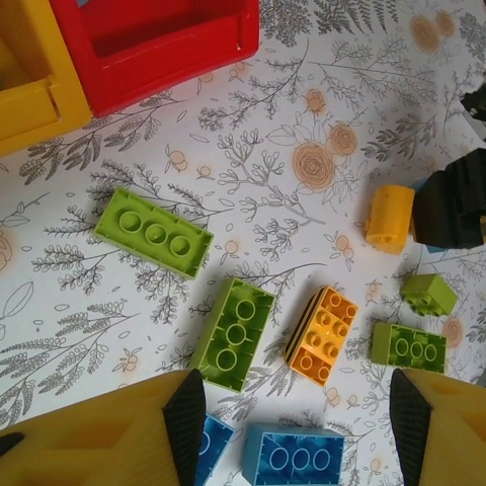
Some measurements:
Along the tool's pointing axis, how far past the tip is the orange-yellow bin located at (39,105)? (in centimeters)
13.0 centimeters

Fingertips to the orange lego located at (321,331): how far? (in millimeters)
185 millimeters

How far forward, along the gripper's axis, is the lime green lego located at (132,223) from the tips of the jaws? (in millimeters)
145 millimeters

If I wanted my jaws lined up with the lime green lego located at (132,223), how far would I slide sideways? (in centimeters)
9.6 centimeters to the left

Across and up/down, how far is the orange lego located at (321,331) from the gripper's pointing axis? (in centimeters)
2.0 centimeters to the right; 10.3 centimeters down

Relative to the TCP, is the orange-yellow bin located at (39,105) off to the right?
nope

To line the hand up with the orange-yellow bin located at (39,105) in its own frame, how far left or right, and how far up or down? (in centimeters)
12.4 centimeters to the left; 4.9 centimeters up

